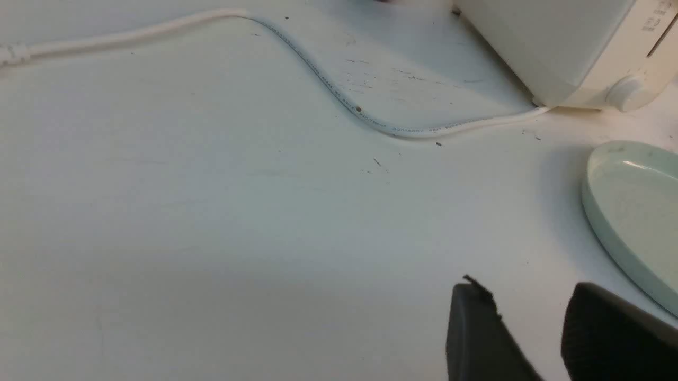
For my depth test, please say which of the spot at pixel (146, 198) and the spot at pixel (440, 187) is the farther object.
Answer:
spot at pixel (440, 187)
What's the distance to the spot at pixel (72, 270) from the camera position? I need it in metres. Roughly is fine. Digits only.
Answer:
0.21
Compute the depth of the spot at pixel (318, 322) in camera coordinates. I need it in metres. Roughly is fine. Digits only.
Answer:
0.22
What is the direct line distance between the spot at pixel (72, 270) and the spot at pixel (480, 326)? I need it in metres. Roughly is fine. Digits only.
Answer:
0.18
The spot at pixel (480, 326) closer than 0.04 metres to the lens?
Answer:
No.
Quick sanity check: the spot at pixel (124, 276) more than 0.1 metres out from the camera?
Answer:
Yes.
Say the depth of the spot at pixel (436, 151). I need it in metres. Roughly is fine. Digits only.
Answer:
0.35
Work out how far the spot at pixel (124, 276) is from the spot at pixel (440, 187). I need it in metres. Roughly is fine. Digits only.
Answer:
0.20
